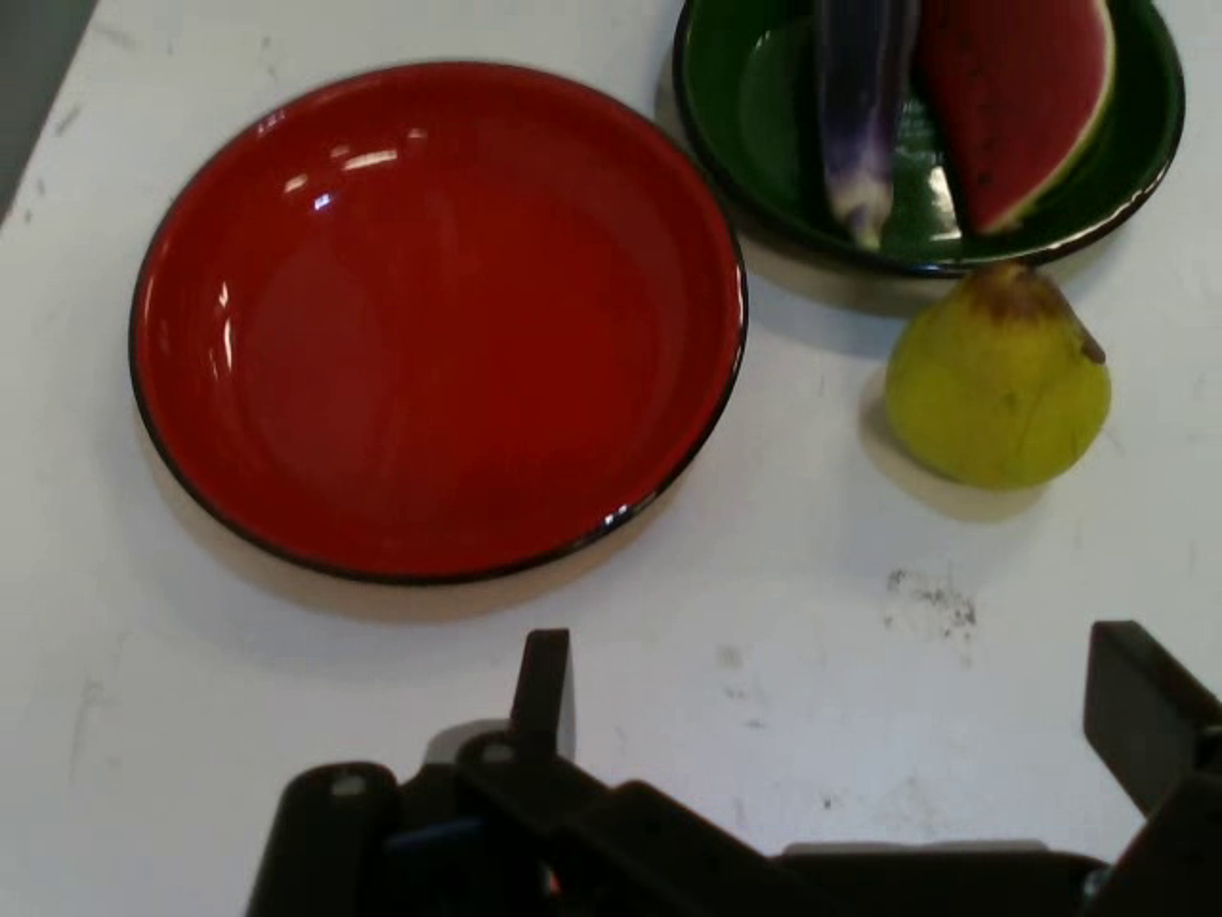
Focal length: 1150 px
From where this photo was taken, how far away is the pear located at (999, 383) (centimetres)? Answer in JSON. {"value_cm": 40.7}
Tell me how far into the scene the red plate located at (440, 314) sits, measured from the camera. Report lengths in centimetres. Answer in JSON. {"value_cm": 49.9}
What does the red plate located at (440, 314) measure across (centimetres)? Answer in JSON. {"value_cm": 24.4}
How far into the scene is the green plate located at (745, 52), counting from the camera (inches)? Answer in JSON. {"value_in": 21.8}
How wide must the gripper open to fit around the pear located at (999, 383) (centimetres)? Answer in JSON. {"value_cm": 8.1}
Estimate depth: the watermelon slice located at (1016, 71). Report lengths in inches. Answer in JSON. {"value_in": 20.0}
